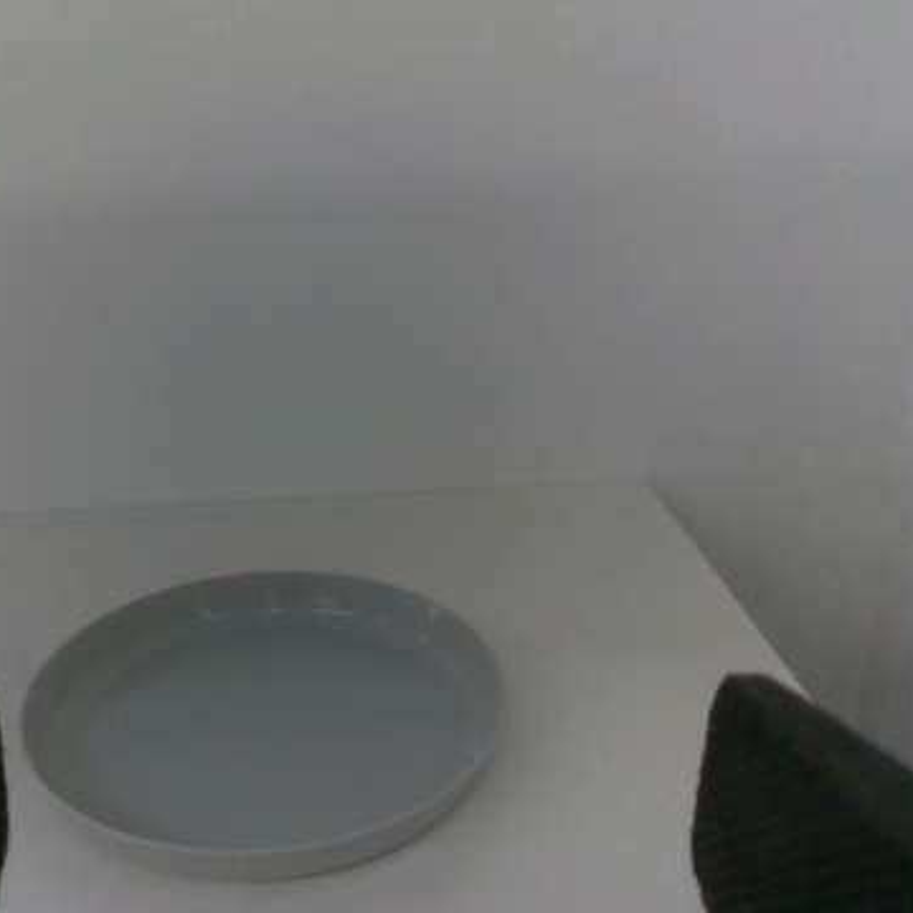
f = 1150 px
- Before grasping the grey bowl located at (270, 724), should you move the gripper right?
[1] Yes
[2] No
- 2
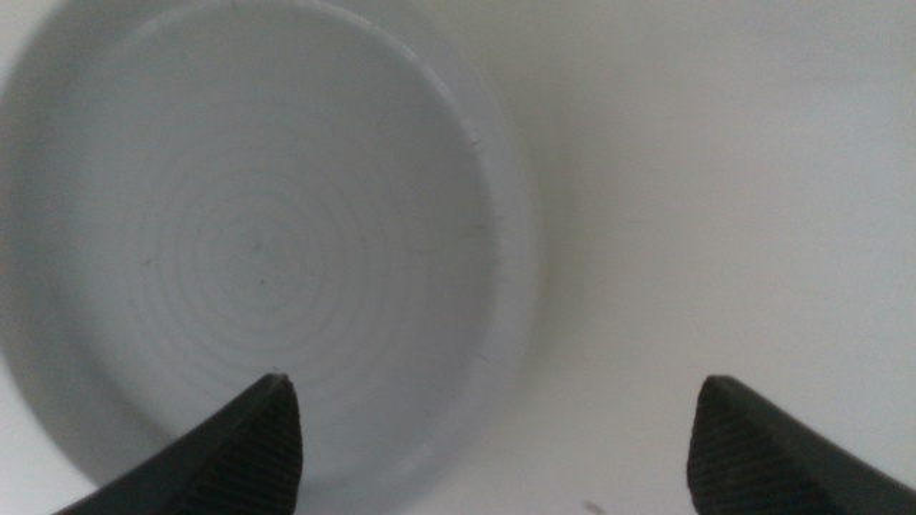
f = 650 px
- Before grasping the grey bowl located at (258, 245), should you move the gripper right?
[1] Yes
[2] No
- 2
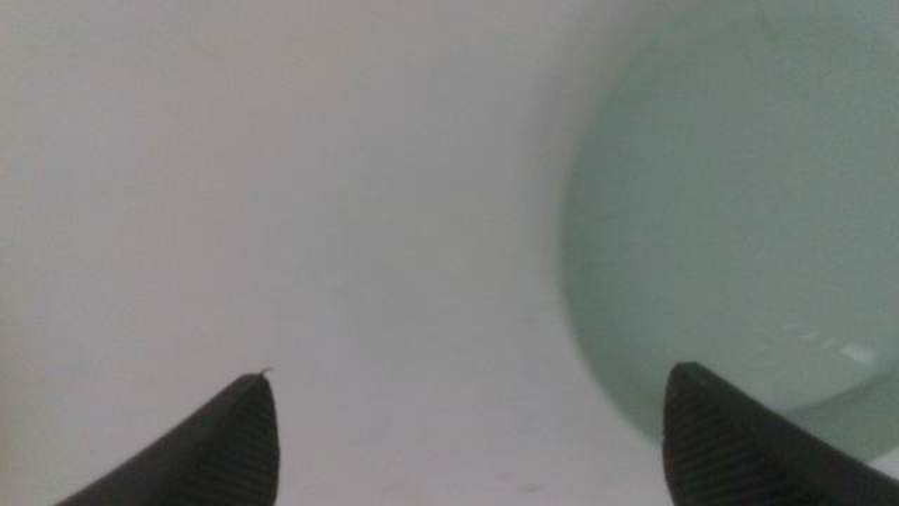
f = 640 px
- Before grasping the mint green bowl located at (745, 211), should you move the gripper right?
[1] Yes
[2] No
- 1
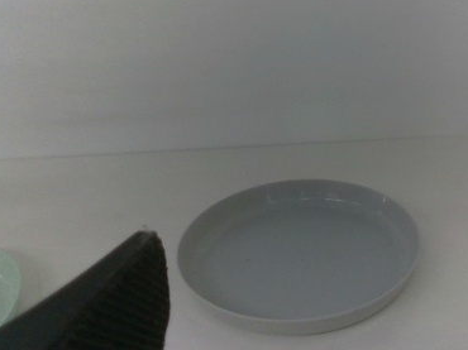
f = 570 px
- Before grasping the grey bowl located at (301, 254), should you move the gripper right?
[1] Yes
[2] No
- 2
